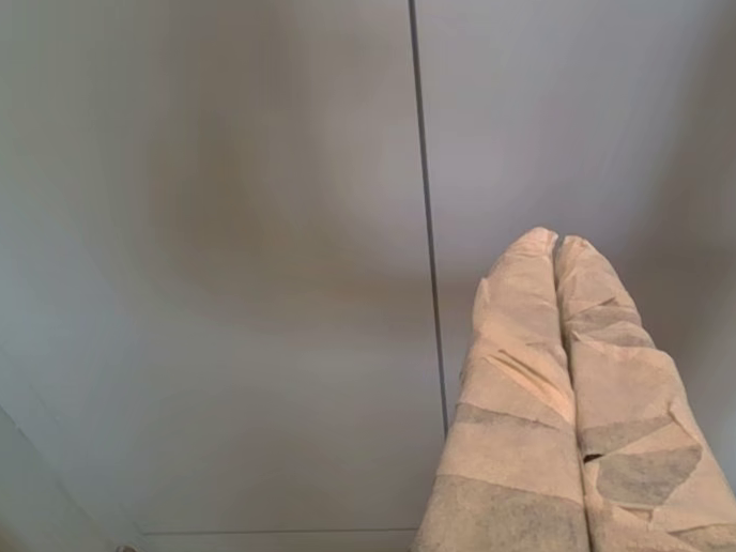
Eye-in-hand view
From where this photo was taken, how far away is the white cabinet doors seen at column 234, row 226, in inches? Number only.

23.6

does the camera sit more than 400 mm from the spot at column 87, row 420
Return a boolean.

true

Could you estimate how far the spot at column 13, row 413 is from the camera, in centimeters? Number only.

79.4

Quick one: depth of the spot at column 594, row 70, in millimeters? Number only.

483

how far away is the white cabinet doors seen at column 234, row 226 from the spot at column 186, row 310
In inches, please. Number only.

4.6

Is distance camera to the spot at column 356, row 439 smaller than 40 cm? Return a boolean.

false

